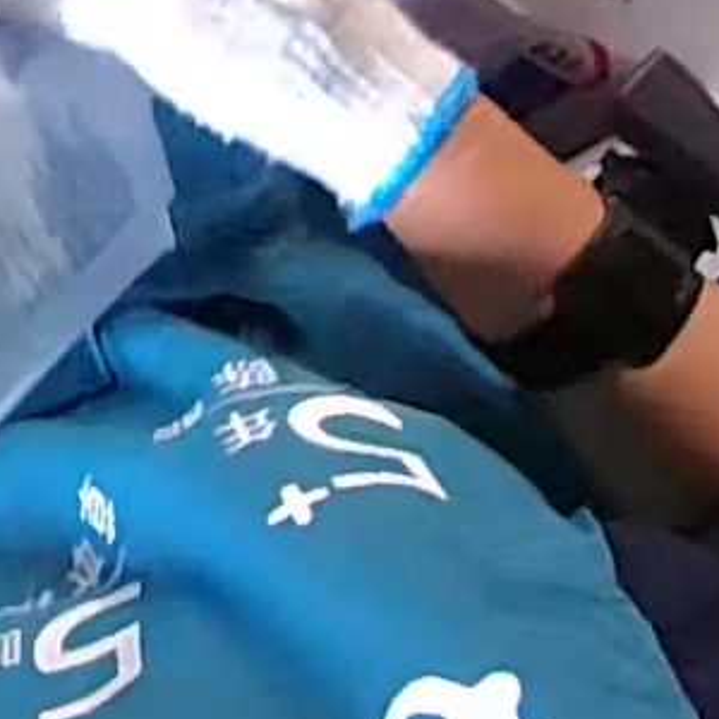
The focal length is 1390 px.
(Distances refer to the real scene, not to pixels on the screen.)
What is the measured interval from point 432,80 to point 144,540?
15.5 cm

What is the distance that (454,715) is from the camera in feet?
0.858

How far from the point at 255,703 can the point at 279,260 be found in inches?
8.55

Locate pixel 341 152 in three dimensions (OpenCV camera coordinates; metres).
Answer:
(-0.005, -0.060, 0.405)

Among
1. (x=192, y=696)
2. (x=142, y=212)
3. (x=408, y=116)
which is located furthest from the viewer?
(x=142, y=212)

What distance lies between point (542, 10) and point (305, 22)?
484 mm

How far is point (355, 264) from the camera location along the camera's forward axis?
493mm

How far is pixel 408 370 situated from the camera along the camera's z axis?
18.23 inches

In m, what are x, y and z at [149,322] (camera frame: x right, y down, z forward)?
(-0.066, -0.012, 0.436)

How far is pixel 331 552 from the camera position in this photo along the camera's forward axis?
12.16 inches

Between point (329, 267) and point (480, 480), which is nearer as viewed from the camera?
point (480, 480)

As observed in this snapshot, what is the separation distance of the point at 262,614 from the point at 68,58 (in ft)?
0.620

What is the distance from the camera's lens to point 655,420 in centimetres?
41.7

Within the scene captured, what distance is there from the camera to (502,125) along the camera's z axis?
1.313 feet

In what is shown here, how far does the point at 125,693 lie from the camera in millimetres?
332

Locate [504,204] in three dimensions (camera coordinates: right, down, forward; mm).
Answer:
(41, -44, 405)

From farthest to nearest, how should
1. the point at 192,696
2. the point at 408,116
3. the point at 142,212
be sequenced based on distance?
1. the point at 142,212
2. the point at 408,116
3. the point at 192,696

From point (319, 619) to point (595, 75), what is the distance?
0.594 metres

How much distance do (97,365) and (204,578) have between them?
5.16 inches

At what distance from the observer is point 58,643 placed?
357 millimetres

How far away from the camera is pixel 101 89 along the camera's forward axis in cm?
42.8

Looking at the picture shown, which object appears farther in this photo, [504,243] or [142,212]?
[142,212]
